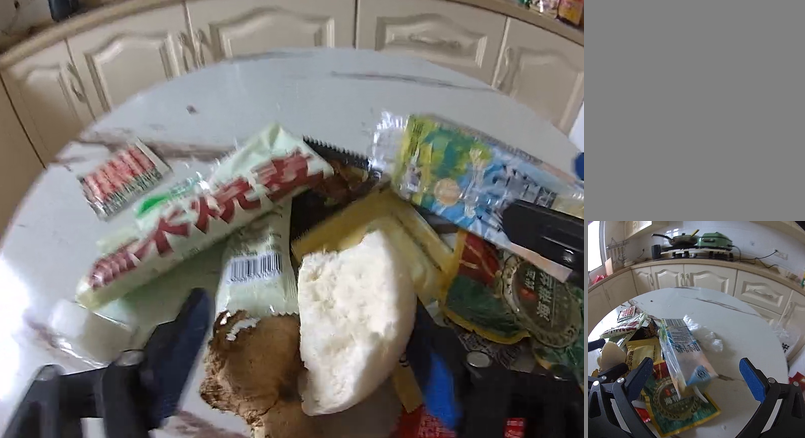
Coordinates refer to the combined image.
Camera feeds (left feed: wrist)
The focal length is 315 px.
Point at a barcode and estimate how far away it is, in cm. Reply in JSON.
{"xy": [255, 267], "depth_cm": 15.6}
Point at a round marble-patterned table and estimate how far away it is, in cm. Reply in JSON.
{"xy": [281, 88], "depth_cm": 32.7}
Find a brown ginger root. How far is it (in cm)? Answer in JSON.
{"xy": [271, 366], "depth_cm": 11.2}
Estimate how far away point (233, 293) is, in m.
0.149
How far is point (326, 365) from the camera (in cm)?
9.4
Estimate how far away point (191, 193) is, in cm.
16.8
